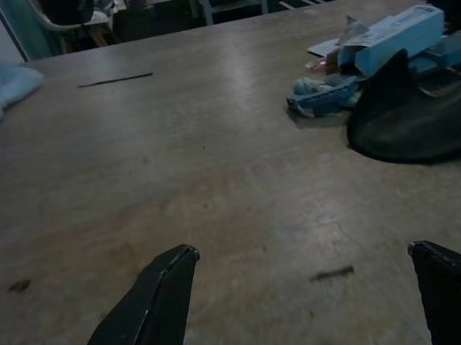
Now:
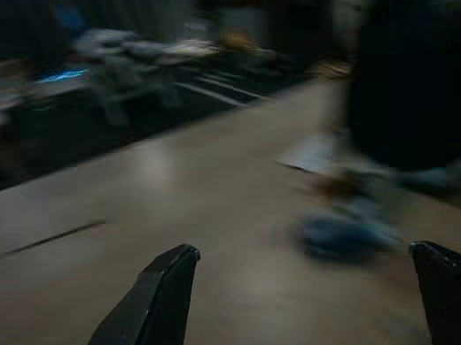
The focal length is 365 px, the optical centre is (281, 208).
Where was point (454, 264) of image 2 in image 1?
on the gripper
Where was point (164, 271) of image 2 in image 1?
on the gripper
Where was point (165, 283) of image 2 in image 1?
on the gripper
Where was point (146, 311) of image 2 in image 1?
on the gripper
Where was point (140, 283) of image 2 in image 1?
on the gripper
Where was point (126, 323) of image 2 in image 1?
on the gripper
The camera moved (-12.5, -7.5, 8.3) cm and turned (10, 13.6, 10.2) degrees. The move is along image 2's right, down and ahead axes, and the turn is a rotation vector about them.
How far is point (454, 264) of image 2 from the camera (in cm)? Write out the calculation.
In image 1: it moves with the camera, so can't triangulate
Depth ~ 8.6 cm
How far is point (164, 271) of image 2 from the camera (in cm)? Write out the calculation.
In image 1: it moves with the camera, so can't triangulate
Depth ~ 8.5 cm
